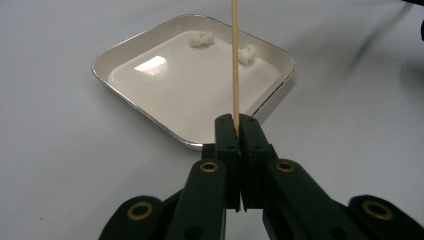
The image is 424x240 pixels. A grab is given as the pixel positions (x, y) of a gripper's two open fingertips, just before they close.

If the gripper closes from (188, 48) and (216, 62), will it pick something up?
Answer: No

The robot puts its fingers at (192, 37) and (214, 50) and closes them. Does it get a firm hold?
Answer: Yes

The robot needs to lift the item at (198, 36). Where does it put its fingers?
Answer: [[189, 35], [217, 52]]

